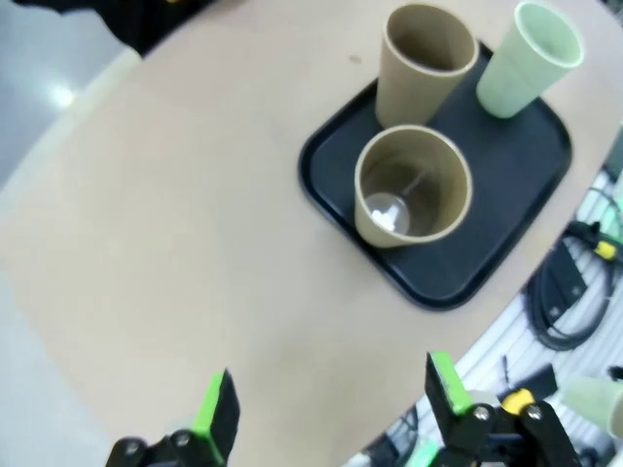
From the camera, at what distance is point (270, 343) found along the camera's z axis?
0.393 meters

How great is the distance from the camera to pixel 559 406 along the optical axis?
49.7 cm

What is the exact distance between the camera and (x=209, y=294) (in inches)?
15.80

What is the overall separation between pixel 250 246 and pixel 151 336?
0.170 m

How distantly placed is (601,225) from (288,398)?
59.4cm

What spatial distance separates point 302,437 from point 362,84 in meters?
0.442

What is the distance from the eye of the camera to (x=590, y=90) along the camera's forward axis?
0.407m

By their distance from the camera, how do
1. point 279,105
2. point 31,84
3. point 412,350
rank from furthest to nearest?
point 31,84 > point 279,105 > point 412,350

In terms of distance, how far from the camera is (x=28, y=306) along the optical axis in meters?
0.410

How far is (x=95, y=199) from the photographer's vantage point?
0.419m

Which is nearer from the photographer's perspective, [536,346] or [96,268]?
[96,268]

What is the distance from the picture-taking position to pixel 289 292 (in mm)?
398

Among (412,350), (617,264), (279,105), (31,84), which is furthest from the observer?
(31,84)

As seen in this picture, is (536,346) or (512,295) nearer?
(512,295)

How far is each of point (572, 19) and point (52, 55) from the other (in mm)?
2127

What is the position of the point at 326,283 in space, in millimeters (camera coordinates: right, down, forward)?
(18, 50, 397)

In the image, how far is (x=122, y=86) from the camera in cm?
43.6

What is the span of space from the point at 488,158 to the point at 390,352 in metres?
0.268

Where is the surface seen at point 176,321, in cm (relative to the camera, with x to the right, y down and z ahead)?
(-16.2, 9.9, 40.0)

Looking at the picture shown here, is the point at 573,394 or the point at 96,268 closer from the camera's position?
the point at 96,268

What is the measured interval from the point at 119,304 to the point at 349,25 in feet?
1.584

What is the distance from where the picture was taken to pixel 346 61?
1.386 feet

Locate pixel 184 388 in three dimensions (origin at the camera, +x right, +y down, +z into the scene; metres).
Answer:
(-0.156, 0.184, 0.392)
